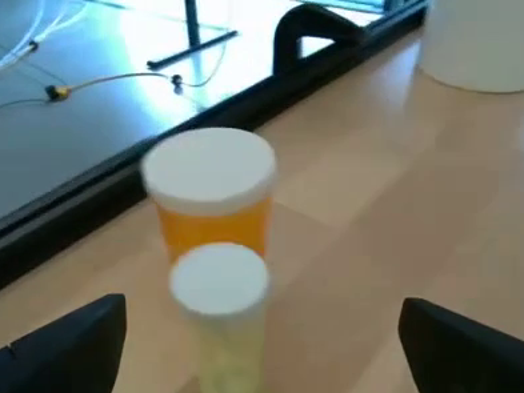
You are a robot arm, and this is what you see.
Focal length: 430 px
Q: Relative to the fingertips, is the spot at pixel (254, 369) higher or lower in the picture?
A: Lower
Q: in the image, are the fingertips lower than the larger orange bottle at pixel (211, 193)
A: Yes
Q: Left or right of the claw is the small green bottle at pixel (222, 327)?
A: left
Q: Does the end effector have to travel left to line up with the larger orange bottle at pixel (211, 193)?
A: Yes
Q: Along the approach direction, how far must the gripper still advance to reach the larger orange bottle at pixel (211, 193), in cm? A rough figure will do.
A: 4
